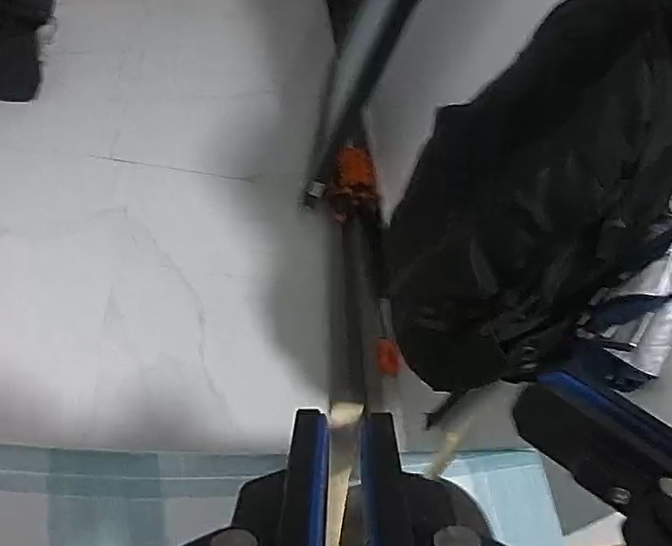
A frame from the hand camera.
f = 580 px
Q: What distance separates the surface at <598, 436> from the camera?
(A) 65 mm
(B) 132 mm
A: B
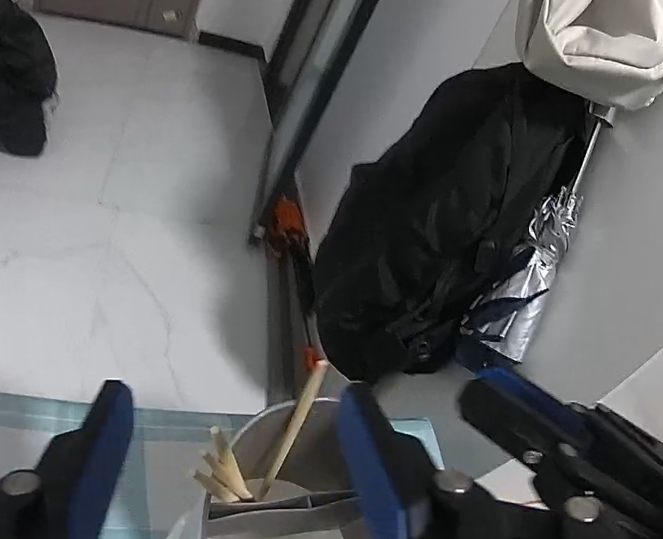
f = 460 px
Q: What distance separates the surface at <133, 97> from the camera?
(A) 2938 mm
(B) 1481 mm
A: B
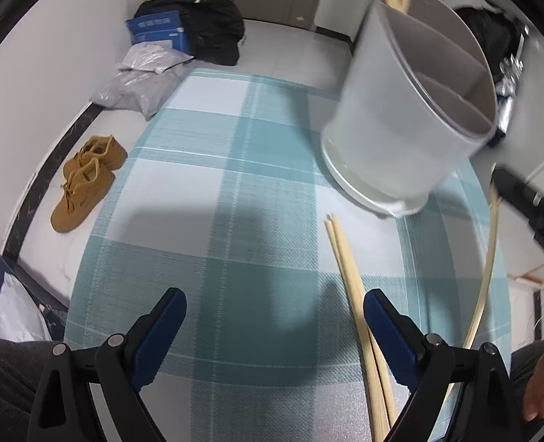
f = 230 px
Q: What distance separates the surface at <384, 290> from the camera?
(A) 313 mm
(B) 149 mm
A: B
